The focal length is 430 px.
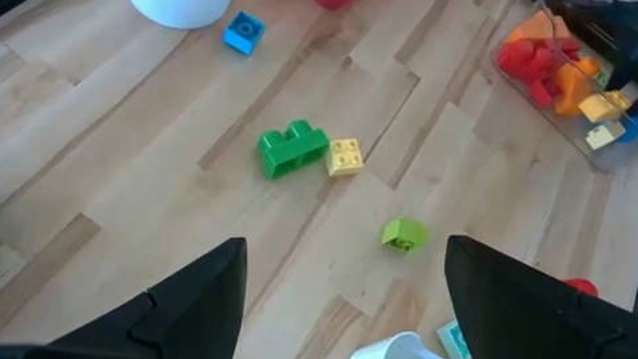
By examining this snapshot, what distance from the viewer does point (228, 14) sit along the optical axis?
18.80 inches

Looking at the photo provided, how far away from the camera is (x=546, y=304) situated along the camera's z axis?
0.07 metres

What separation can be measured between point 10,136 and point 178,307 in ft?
1.26

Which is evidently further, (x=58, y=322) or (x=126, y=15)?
(x=126, y=15)

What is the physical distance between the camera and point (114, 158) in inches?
15.06

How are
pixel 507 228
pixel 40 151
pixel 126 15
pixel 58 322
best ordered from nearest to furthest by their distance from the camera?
pixel 58 322 → pixel 40 151 → pixel 126 15 → pixel 507 228

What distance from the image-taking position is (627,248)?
1.790 ft

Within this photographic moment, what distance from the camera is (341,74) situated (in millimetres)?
499

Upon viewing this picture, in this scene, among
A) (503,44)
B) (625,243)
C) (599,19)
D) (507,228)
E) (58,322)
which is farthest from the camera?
(599,19)

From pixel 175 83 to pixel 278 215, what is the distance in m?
0.17

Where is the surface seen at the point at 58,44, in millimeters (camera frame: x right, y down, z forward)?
(-248, -128, 402)

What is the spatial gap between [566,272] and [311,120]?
0.34m

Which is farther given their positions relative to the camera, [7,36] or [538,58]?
[538,58]

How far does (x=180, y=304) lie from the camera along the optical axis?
0.07 metres

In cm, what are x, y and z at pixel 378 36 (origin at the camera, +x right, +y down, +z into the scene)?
(7.4, -17.8, 53.8)

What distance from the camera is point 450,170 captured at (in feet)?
1.64

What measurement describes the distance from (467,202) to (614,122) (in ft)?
0.84

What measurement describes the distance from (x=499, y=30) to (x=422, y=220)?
33.6 centimetres

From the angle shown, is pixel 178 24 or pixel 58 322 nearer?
pixel 58 322

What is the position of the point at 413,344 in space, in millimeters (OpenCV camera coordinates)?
(76, 134, 353)

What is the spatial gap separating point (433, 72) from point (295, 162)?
241 mm

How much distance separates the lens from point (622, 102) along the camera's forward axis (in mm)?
560

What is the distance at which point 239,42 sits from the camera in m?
0.45
